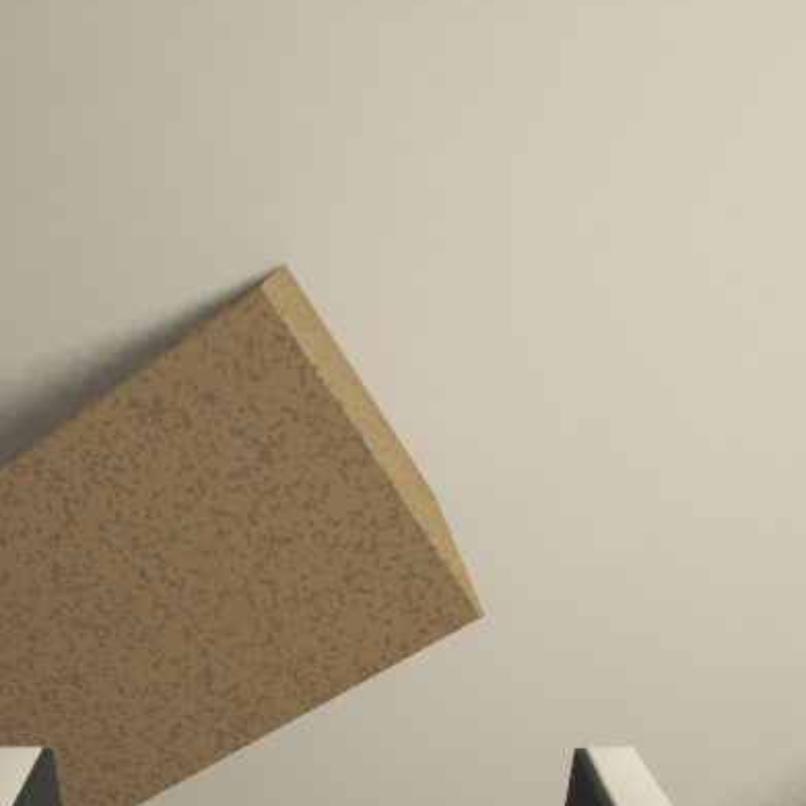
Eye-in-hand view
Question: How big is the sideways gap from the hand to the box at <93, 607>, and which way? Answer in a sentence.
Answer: To be in line with the box, the fingertips should slide 1.8 in left.

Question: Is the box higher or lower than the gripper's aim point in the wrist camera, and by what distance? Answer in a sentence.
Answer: Looking through the wrist camera, the vertical separation between the gripper's forward line and the box is 0.5 in up.

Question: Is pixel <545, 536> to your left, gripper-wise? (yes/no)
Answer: No.

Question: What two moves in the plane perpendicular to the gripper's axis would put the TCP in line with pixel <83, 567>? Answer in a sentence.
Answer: The lateral and vertical move bringing the gripper in line with pixel <83, 567> is 1.8 in left and 0.8 in up.

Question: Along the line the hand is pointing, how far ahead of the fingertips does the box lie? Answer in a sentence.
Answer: The remaining forward travel before the fingers are even with the box is 1.3 in.

